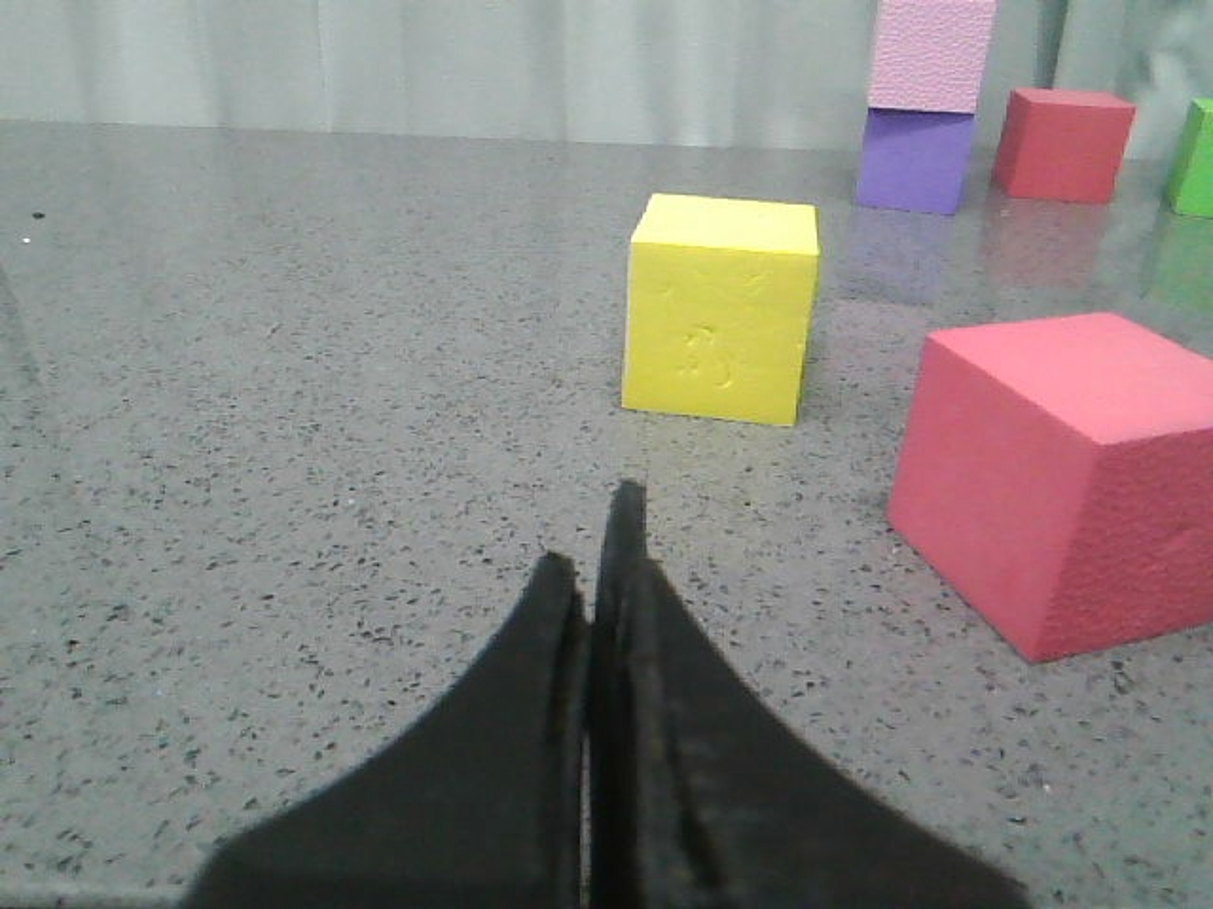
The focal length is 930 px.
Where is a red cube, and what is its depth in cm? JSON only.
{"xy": [1062, 476], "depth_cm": 20.2}
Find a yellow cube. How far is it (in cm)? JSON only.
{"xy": [723, 305], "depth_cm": 30.2}
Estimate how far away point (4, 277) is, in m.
0.424
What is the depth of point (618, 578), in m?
0.118
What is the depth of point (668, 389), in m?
0.319
